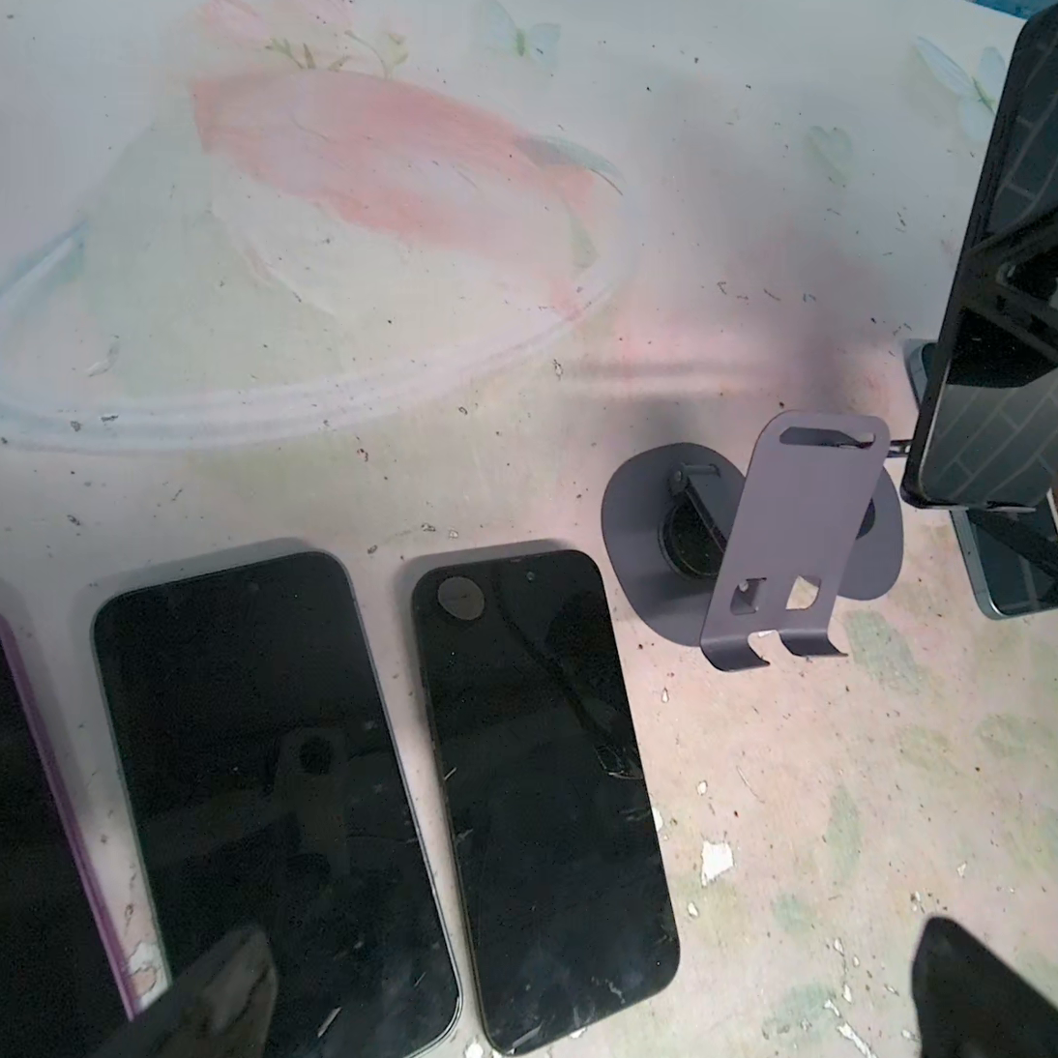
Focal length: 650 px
### Quick one: is the larger dark phone @ (565,889) under 6 inches wide? True or false?
True.

### Estimate the camera's range to the larger dark phone @ (565,889). (in inches) Digits only.
8.7

